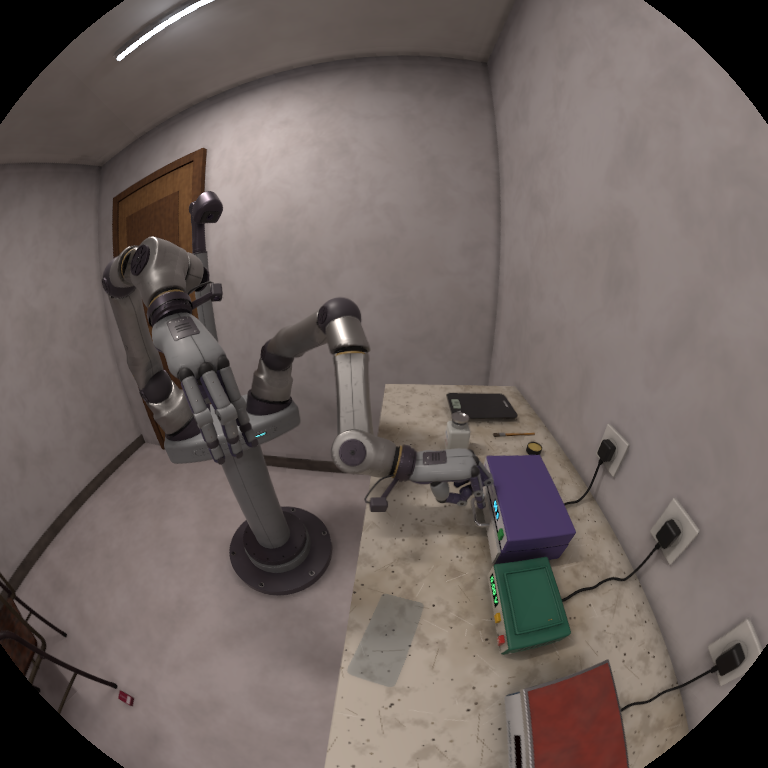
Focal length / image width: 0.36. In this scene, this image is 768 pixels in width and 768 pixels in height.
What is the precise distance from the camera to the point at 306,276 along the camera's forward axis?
4.153 ft

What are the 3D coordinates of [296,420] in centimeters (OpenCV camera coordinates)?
(-29.5, 12.3, 90.6)

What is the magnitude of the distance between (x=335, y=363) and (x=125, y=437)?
8.104ft

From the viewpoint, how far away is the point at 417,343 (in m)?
1.371

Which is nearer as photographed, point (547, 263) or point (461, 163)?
point (547, 263)

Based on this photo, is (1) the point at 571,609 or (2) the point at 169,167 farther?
(2) the point at 169,167

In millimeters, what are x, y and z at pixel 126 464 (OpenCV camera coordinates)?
(-2180, 682, 1579)

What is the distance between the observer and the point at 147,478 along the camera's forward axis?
1494 mm

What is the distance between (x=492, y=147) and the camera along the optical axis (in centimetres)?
92.4

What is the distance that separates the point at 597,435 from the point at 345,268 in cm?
120.1

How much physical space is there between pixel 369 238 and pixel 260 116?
38.93 inches

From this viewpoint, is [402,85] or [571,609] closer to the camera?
[571,609]

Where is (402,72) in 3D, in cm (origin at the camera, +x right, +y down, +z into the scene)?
(9.3, -156.1, 76.2)

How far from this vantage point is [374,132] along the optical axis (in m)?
0.941

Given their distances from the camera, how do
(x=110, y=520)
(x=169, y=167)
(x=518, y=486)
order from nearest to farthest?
(x=518, y=486)
(x=169, y=167)
(x=110, y=520)

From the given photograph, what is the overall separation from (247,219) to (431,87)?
1171 millimetres

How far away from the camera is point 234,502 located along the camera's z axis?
56.76 inches

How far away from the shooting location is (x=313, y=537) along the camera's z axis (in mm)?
1225

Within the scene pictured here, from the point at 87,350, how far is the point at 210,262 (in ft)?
4.450

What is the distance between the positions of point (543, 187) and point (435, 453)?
2.926 feet

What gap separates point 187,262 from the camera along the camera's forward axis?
1.008 feet

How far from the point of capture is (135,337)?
48.7 centimetres

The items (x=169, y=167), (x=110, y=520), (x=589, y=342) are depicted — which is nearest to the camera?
(x=589, y=342)
